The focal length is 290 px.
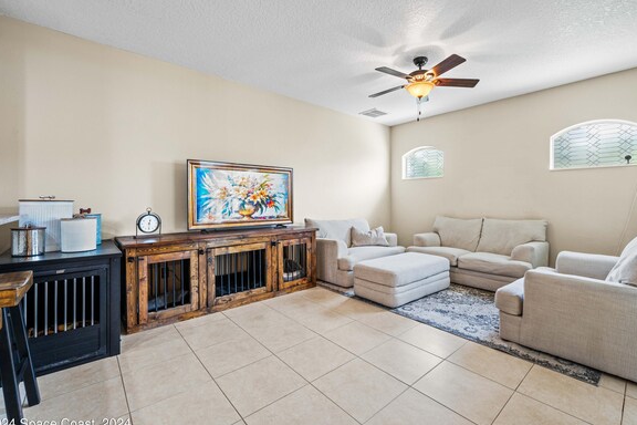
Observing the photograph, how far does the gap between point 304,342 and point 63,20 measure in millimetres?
3548

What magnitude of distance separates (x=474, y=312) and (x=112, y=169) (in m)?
4.13

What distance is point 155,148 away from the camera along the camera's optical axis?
335 cm

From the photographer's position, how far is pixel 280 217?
414 cm

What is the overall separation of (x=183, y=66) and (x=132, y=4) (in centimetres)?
109

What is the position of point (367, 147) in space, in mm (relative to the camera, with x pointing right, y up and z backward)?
(1002, 1309, -5781)

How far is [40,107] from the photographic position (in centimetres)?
275

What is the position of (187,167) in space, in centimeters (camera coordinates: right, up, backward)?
(-147, 51, -332)

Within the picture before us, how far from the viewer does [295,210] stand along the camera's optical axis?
4670 millimetres

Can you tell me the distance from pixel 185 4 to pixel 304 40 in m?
1.07

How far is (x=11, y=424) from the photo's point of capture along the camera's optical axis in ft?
4.54

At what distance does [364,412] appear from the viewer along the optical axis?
1682 mm

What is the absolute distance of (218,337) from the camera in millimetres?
2645

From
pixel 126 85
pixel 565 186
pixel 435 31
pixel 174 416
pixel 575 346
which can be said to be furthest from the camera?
pixel 565 186

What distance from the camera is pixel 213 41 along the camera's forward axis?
2926 millimetres

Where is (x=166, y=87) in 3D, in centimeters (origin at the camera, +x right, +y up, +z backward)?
(-175, 144, -340)

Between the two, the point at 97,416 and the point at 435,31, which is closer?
the point at 97,416

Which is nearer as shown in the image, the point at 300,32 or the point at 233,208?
the point at 300,32

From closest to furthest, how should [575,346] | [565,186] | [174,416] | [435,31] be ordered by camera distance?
[174,416]
[575,346]
[435,31]
[565,186]

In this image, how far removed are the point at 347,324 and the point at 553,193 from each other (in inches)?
142

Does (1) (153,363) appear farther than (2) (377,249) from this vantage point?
No

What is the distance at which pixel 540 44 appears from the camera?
285cm

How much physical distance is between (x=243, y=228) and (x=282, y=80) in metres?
2.04
